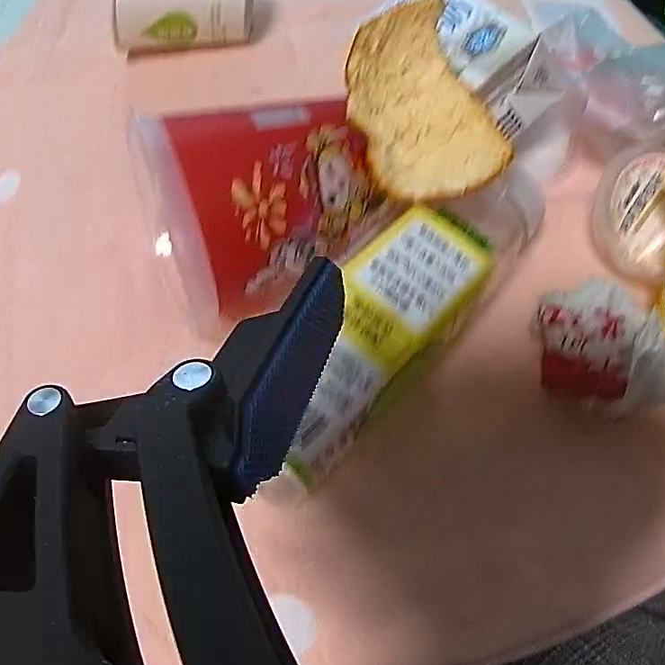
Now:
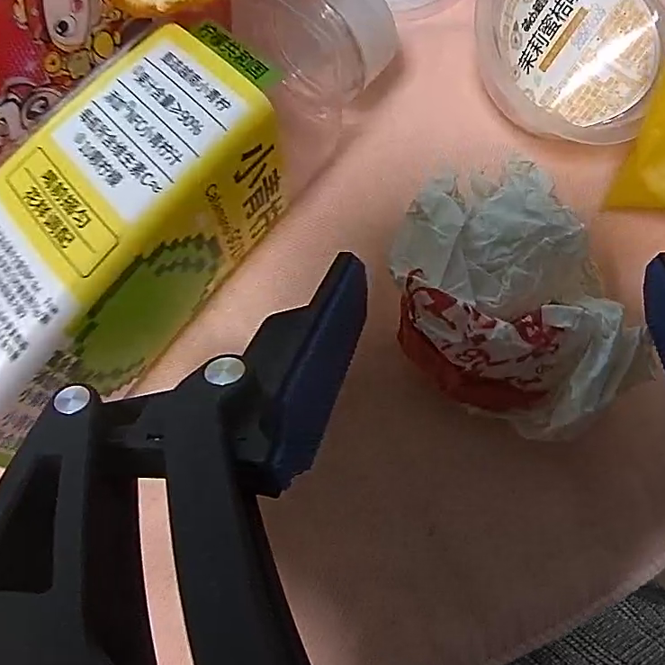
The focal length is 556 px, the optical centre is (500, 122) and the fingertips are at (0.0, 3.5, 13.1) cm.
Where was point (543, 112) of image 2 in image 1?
[634, 261]
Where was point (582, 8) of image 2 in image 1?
[661, 191]
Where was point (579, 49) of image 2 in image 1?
[659, 219]
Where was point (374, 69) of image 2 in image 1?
[531, 232]
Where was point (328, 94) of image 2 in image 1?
[506, 249]
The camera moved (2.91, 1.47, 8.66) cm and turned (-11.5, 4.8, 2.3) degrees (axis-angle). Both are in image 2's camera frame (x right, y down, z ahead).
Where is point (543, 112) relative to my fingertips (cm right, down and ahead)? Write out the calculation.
Same point in image 1: (634, 261)
Lens distortion: too large to triangulate
Estimated depth ≈ 17.1 cm
Right of the camera = (x − centre x) × depth ÷ focal length = (543 − 500) × 17.1 ÷ 556 = 1.3 cm
Down from the camera = (y − centre y) × depth ÷ focal length = (112 − 122) × 17.1 ÷ 556 = -0.3 cm
From the fingertips = (right, down, depth) − fingertips = (1.3, -0.3, 17.1) − (0.0, 3.5, 13.1) = (1.3, -3.8, 4.0) cm
Between the fingers? no
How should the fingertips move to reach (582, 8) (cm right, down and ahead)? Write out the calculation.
Same point in image 1: (661, 191)
Lens distortion: too large to triangulate
Estimated depth ≈ 17.6 cm
Right of the camera = (x − centre x) × depth ÷ focal length = (582 − 500) × 17.6 ÷ 556 = 2.6 cm
Down from the camera = (y − centre y) × depth ÷ focal length = (8 − 122) × 17.6 ÷ 556 = -3.6 cm
From the fingertips = (right, down, depth) − fingertips = (2.6, -3.6, 17.6) − (0.0, 3.5, 13.1) = (2.6, -7.1, 4.5) cm
Between the fingers? no
